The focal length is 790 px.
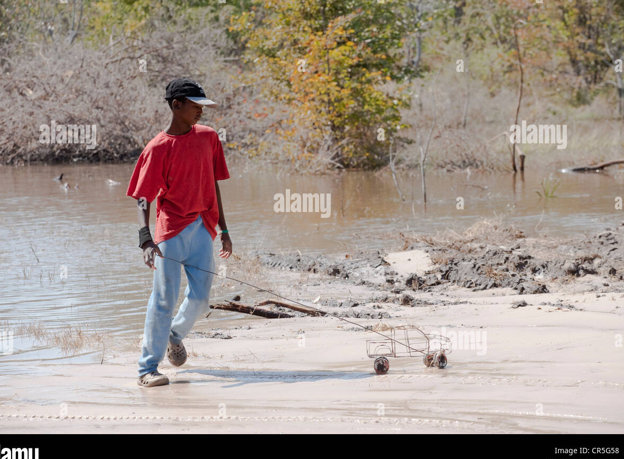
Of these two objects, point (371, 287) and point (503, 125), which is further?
point (503, 125)

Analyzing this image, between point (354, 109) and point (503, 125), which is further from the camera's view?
point (503, 125)

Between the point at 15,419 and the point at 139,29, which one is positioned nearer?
the point at 15,419

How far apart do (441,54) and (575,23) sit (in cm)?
804

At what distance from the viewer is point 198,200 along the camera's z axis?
466cm

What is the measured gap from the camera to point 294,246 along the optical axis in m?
10.2

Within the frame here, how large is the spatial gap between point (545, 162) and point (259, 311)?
48.0ft

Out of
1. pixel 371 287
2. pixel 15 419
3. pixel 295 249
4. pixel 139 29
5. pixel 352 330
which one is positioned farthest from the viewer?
pixel 139 29

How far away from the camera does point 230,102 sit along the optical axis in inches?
897

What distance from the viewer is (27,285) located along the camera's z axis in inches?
325

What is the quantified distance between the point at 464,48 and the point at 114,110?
53.0 ft

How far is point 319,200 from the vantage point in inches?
576

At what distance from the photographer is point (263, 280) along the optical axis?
8.30 meters

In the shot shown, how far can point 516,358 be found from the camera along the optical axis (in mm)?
4708

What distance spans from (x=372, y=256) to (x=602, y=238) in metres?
2.62

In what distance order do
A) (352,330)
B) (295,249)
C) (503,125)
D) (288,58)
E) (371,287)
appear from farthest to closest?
(503,125), (288,58), (295,249), (371,287), (352,330)

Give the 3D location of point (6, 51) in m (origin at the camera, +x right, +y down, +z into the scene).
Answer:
(-9.16, -5.34, 23.43)

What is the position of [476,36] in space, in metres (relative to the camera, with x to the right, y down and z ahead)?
(6.74, -7.88, 32.23)

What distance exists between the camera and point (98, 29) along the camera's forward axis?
34.1 meters

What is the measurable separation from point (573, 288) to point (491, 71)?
909 inches

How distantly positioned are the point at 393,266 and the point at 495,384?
14.1 feet

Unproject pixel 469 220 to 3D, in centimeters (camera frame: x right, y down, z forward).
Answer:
(236, -14, 1179)

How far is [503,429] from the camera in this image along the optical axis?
11.6 ft
